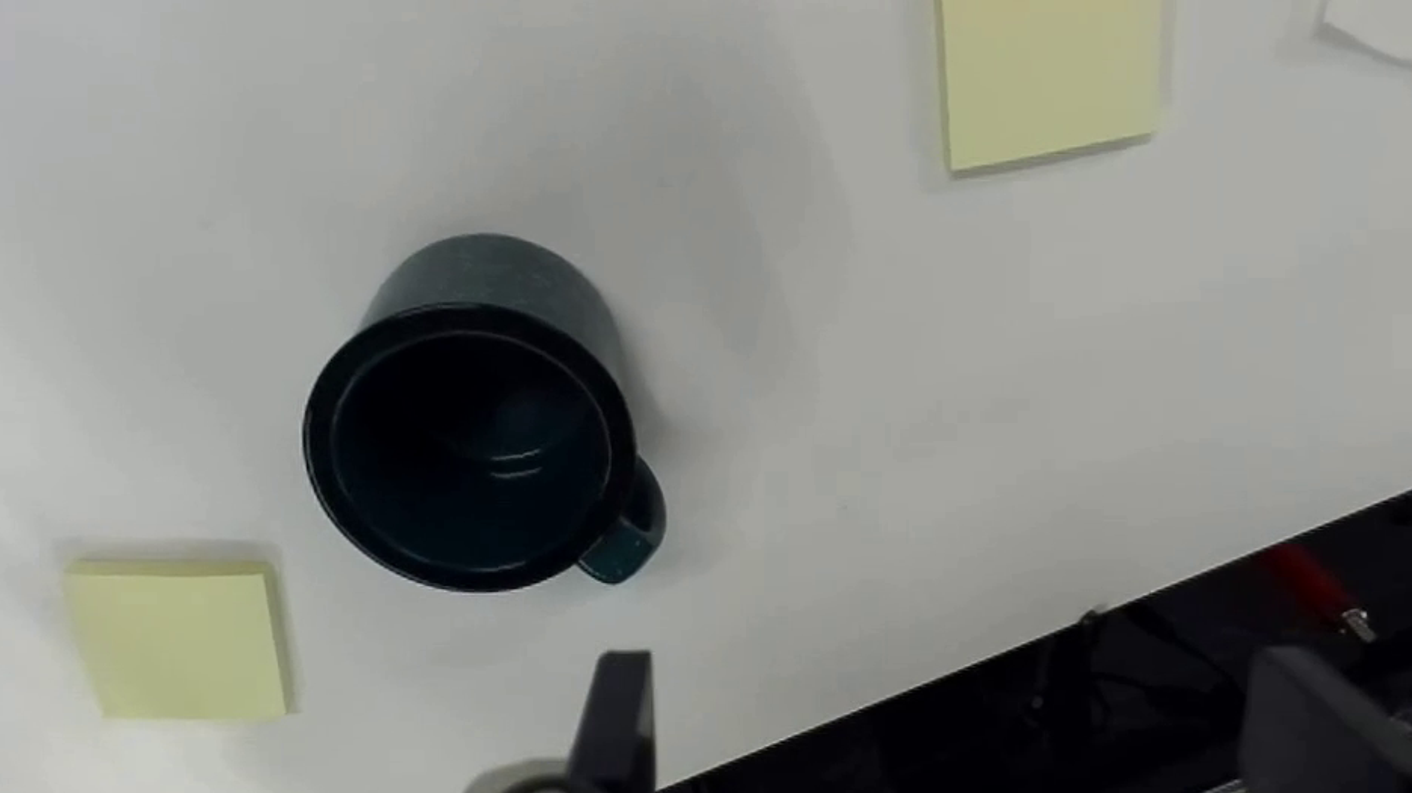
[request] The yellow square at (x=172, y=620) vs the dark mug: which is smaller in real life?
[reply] yellow square
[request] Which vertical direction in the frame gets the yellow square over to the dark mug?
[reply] up
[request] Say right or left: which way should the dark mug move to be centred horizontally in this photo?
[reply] right
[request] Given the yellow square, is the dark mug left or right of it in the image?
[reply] right
